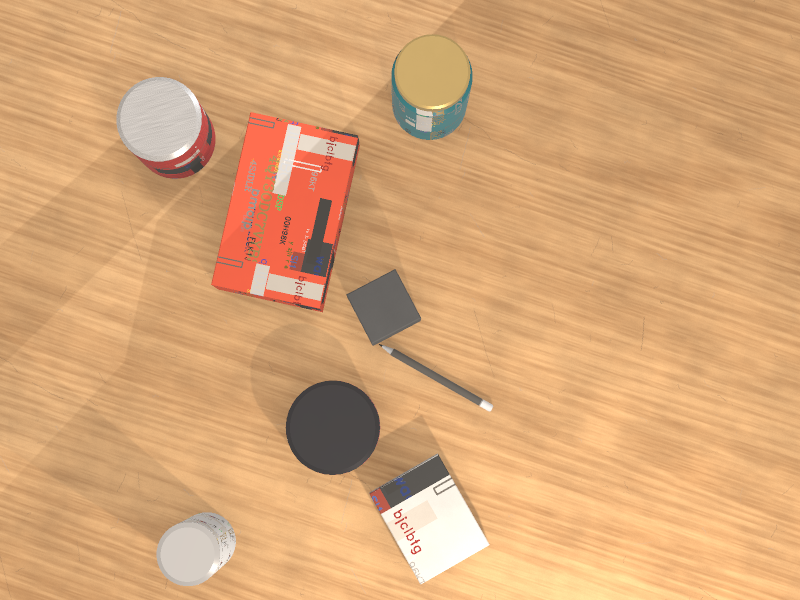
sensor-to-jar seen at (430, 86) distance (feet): 4.3
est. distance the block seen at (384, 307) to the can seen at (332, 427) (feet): 0.4
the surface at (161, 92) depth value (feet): 4.4
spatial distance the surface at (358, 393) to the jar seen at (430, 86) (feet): 0.9
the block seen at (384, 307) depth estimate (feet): 4.6
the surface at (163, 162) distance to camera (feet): 4.4
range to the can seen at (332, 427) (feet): 4.6
